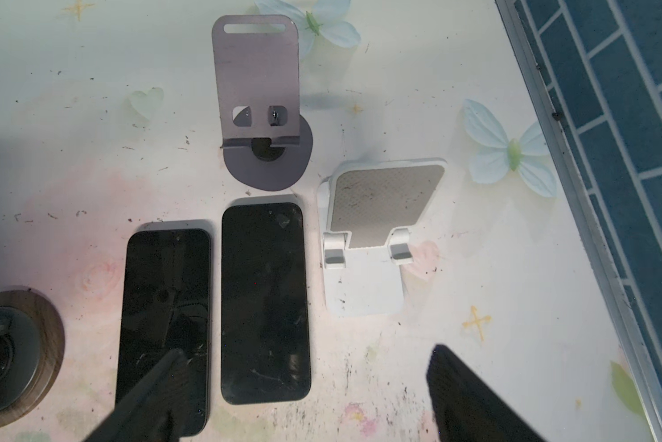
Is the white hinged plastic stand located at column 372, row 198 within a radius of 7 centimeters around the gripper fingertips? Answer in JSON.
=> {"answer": false}
